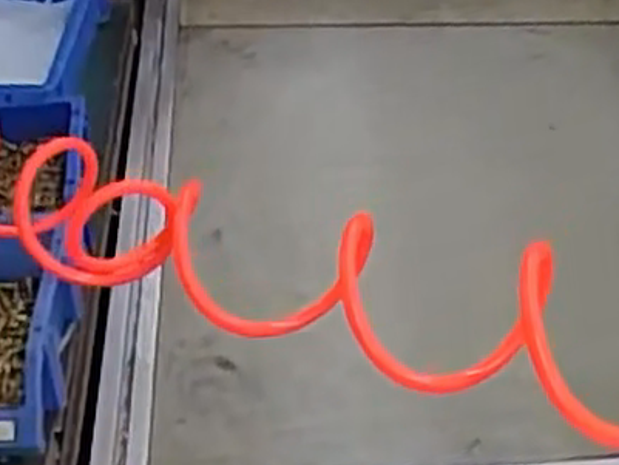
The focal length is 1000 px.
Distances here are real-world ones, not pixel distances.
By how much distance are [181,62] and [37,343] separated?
18.98 inches

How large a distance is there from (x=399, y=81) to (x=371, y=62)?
4.1 cm

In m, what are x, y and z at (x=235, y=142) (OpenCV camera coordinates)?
(-0.072, -0.089, 1.008)

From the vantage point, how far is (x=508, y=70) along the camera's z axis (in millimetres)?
1096

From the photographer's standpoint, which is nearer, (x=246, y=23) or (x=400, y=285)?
(x=400, y=285)

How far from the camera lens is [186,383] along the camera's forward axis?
0.790 meters

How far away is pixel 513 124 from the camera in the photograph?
3.315 feet

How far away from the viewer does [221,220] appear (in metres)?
0.917

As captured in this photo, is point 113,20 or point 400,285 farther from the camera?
point 113,20

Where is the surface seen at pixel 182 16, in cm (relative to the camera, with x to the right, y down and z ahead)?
(-14.6, -25.3, 118.4)

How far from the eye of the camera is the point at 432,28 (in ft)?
3.819

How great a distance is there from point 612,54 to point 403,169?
326 mm

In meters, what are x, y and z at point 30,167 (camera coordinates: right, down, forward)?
(-0.179, -0.043, 0.680)

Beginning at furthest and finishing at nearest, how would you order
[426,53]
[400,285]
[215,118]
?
1. [426,53]
2. [215,118]
3. [400,285]

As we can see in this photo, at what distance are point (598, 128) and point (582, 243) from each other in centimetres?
15.6

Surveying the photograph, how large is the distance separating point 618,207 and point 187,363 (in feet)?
1.376

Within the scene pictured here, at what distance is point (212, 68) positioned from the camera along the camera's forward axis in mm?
1090

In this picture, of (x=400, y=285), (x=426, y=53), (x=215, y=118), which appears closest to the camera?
(x=400, y=285)

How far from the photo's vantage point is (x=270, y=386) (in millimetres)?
793

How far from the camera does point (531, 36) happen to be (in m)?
1.147

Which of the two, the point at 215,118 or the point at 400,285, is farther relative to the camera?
the point at 215,118

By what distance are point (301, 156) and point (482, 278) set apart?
0.736ft

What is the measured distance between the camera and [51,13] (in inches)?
43.64
